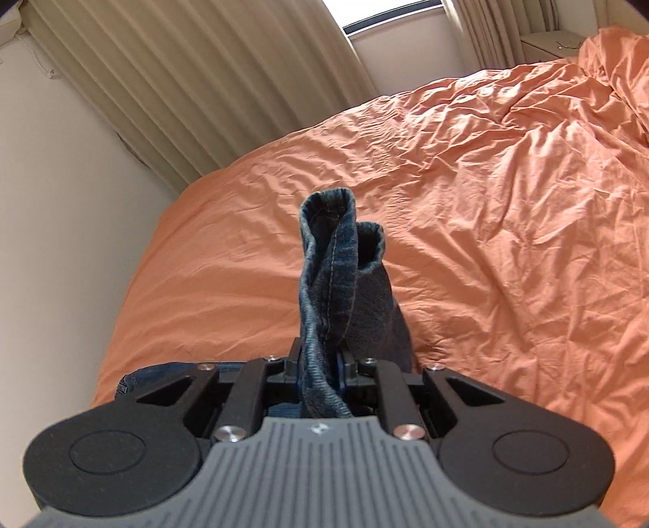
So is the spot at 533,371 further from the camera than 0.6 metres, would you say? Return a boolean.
false
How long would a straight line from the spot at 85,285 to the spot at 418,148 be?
1.575 metres
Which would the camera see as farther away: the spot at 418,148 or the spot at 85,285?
the spot at 85,285
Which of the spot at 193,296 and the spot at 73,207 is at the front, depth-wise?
the spot at 193,296
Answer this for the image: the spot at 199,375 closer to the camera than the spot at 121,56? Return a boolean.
true
